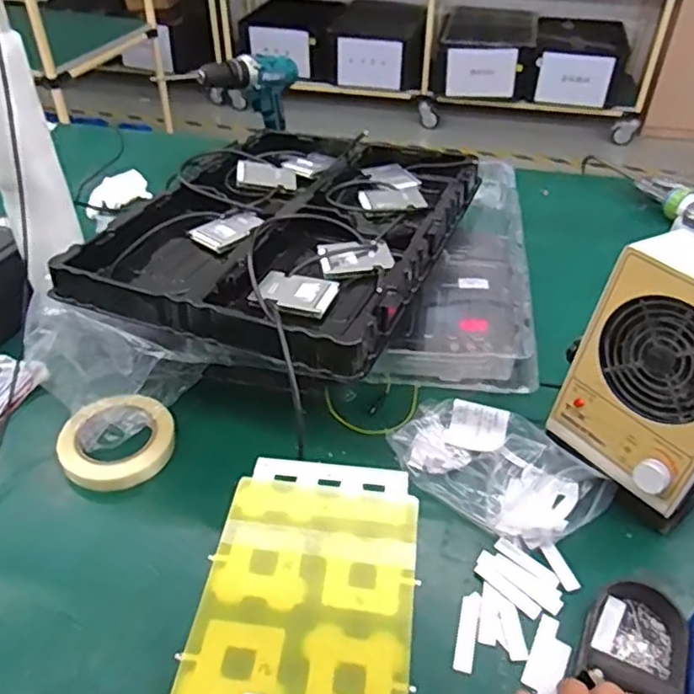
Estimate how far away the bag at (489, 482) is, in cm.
66.3
